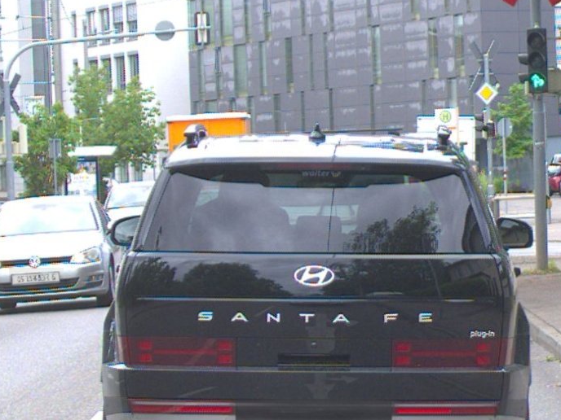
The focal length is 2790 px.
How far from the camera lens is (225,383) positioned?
11.2 metres

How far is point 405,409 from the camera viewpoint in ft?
36.7

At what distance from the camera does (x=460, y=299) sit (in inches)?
439

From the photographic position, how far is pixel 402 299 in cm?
1115

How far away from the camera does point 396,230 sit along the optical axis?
43.9 ft

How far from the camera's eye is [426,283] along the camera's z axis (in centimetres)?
1119

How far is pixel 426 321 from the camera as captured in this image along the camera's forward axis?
11.2 meters

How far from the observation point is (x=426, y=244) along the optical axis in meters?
11.2
